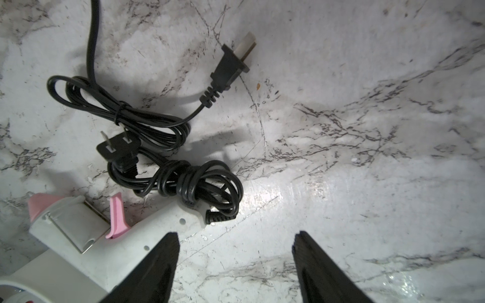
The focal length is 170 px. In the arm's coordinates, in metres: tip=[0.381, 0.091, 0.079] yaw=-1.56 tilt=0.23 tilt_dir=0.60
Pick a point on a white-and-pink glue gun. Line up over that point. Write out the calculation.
White-and-pink glue gun: at (78, 236)
Where the gripper would land: (247, 184)
Error right in the picture: about -0.166 m
Error up in the picture: about -0.051 m
Picture right, in the arm's axes = (cos(yaw), sin(yaw)) = (cos(-1.56), sin(-1.56)) = (0.011, -1.000)
Picture up, in the arm's axes = (-sin(yaw), cos(yaw)) = (1.000, 0.011)
Move = error right * picture right + error up * picture up = -0.166 * (0.011, -1.000) + (-0.051) * (1.000, 0.011) = (-0.053, 0.165) m
Goal = tip + move = (0.381, 0.091) + (-0.053, 0.165) = (0.328, 0.256) m
Distance to move = sqrt((-0.053)^2 + 0.165^2) = 0.173 m
Lined up before moving (within 0.02 m)? 0.173 >= 0.02, so no
